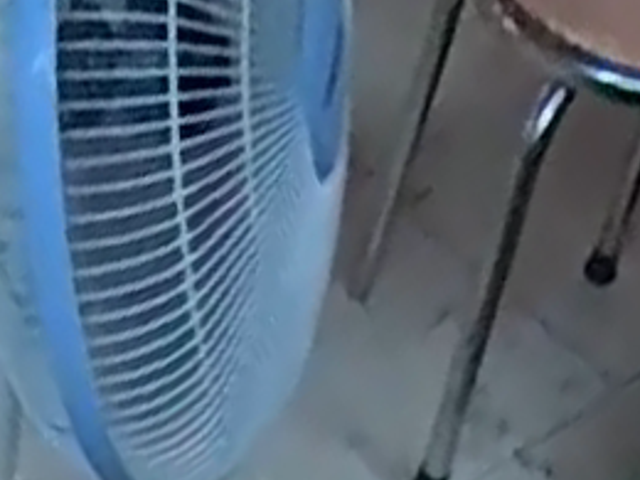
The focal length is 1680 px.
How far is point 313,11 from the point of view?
787 millimetres

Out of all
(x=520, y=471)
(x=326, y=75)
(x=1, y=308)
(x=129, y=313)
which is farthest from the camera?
(x=520, y=471)

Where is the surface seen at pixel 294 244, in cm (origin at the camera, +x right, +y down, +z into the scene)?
(-1.2, 0.2, 78.5)

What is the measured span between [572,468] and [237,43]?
1073mm

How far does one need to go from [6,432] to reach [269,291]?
1.221ft

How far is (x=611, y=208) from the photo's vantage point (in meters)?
1.80

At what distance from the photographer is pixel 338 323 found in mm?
1754

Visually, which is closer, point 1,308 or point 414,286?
point 1,308

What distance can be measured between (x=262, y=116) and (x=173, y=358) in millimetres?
110

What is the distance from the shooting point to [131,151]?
0.65m

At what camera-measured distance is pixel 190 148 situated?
664mm

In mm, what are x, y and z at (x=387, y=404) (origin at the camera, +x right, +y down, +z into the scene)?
(69, 170, 1741)

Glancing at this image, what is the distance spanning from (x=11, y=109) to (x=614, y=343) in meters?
1.27

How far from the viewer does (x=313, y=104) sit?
0.80 m

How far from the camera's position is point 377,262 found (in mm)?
1728

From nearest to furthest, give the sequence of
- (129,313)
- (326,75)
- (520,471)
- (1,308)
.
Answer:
(129,313) < (326,75) < (1,308) < (520,471)

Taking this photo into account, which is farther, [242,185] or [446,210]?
[446,210]

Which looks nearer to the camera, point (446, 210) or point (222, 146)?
point (222, 146)

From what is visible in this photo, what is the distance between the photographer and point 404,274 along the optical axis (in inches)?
68.33

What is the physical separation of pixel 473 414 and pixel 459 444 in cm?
3.8

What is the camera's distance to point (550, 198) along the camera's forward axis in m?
1.79

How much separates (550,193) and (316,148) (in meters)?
1.01

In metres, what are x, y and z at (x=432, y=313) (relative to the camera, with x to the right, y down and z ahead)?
(0.115, 0.076, 1.736)
